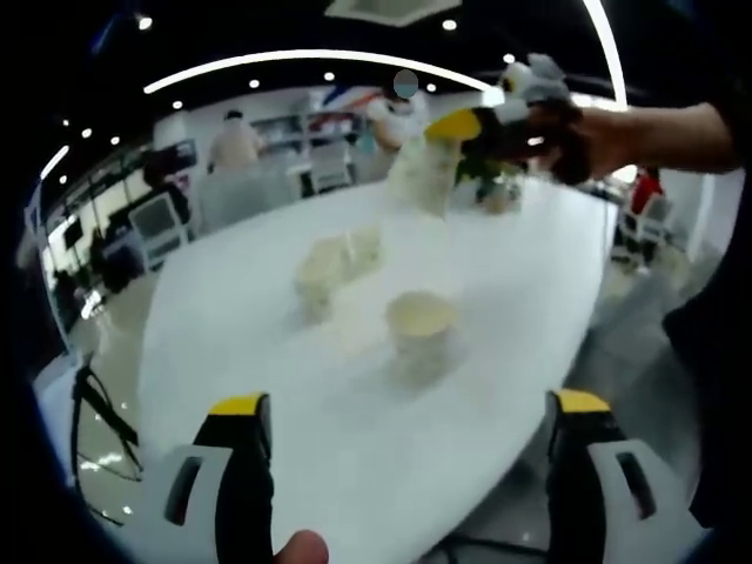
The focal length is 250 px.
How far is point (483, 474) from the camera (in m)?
0.188
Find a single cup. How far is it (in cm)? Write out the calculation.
Pixel: (421, 328)
Opposite edges: (391, 333), (449, 333)
Apparent size = 449 - 391 = 58 px
True size ~ 5.9 cm
Depth = focal length * true size / apparent size = 250 * 5.9 / 58 = 25.4 cm
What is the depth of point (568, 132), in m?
0.171
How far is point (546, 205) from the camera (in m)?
1.011
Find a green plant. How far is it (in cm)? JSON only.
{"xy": [487, 182], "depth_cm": 81.3}
